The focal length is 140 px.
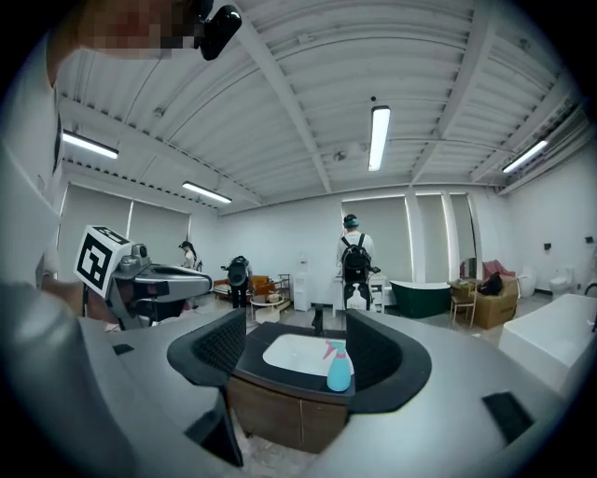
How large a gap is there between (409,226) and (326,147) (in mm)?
2439

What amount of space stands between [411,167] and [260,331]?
138.05 inches

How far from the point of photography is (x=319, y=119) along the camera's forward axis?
1.391m

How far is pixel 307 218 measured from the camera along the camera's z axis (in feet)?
11.052

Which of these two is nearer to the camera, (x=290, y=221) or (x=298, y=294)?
(x=298, y=294)

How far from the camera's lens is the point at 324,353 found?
22.46 inches

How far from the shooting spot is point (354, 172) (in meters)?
2.577

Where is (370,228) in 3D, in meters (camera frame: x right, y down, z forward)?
(1.621, -0.251, 2.942)

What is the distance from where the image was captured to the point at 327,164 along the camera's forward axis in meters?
2.361

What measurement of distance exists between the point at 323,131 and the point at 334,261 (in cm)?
246.4

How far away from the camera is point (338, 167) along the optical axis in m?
2.448

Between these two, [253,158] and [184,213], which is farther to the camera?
[184,213]

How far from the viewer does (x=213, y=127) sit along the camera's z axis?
1327 mm

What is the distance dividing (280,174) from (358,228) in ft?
6.724

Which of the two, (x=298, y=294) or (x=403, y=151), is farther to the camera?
(x=298, y=294)

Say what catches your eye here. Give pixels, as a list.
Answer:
- bottle (339,371)

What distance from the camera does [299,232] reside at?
3.386m

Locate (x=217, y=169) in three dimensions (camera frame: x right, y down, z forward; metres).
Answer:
(-1.484, -1.292, 2.234)
